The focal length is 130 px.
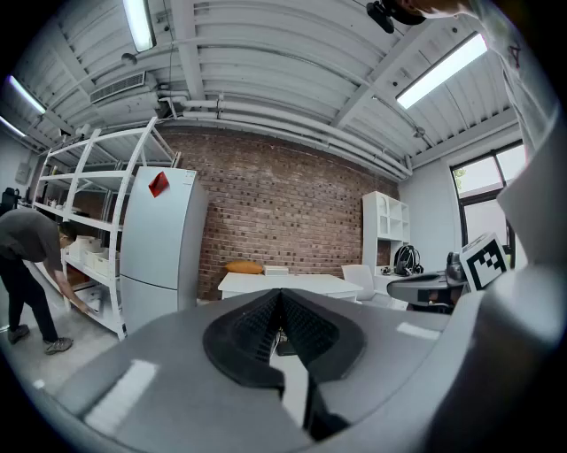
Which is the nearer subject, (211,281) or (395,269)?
(211,281)

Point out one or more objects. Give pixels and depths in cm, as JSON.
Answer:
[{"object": "desk", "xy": [279, 284], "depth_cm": 108.3}]

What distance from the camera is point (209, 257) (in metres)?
1.355

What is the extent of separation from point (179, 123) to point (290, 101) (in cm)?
165.9

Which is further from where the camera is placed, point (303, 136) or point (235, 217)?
point (303, 136)

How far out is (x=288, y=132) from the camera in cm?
164.4

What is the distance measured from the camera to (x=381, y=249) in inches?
77.64

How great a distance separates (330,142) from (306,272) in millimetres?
1864

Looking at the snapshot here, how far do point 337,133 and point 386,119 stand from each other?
39.99 inches

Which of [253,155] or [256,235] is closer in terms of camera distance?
[256,235]

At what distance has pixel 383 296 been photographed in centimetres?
133.0

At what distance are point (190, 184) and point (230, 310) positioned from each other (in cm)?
103.2

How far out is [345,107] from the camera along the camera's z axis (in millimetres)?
1402

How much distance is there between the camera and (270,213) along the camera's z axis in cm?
160.0

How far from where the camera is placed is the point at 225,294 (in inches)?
33.88

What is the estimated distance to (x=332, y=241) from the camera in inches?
69.81

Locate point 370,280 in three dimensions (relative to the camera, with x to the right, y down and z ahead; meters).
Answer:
(1.170, 0.731, 1.478)

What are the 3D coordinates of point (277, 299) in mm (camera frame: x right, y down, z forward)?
(-2, 61, 100)
